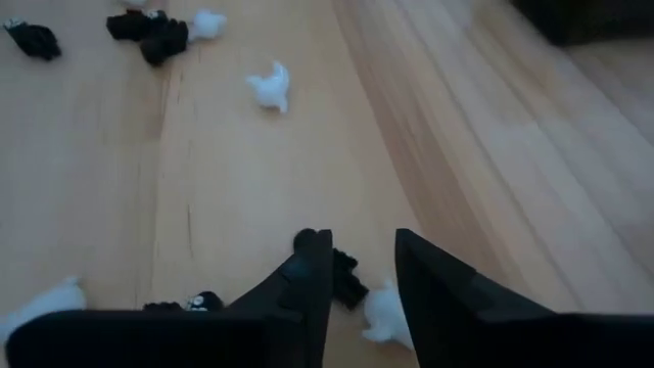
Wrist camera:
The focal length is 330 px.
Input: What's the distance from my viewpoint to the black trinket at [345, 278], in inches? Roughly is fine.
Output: 5 inches
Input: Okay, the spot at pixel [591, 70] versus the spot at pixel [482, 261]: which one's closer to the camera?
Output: The spot at pixel [482, 261]
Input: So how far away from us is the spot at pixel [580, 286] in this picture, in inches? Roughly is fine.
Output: 5 inches
